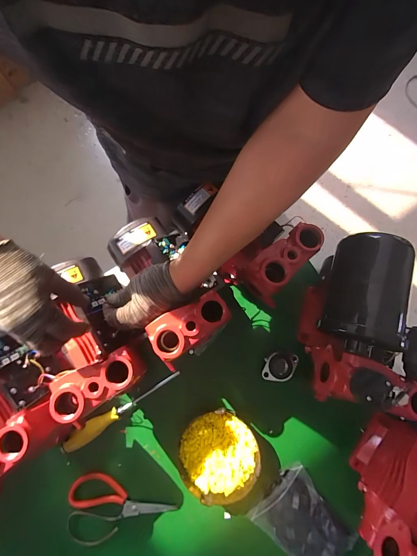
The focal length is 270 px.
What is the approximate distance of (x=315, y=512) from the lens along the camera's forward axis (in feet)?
1.563

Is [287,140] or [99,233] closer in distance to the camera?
[287,140]

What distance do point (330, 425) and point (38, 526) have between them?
566 millimetres

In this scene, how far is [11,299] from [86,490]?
1.395ft

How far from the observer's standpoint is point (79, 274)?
17.91 inches

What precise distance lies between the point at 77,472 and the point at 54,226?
1.151 metres

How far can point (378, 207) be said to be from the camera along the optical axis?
1416mm

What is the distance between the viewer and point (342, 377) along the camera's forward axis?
0.381 metres

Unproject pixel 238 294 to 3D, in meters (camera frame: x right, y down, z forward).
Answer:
(0.061, 0.033, 0.582)

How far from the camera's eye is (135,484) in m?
0.511

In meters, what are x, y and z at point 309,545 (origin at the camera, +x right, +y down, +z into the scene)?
(0.164, 0.434, 0.469)

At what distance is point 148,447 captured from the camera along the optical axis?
521 millimetres

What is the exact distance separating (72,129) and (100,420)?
1492 mm

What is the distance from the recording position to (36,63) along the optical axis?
20.5cm

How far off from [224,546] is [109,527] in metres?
0.208

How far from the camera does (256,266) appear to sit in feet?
1.294

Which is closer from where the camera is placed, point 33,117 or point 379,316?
point 379,316

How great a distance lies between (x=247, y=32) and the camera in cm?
19.6

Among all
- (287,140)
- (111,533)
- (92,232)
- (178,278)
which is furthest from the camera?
(92,232)

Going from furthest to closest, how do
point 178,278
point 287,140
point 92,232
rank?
point 92,232, point 178,278, point 287,140

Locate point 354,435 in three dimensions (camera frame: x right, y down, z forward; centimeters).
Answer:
(27.3, 29.6, 54.0)

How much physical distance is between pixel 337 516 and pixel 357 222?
48.74 inches

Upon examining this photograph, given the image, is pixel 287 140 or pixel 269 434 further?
pixel 269 434
